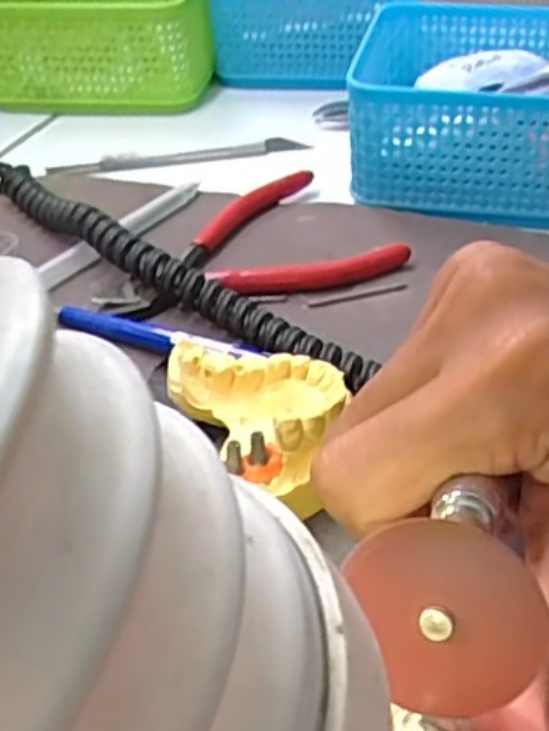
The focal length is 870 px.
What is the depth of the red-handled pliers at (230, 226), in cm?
37.4
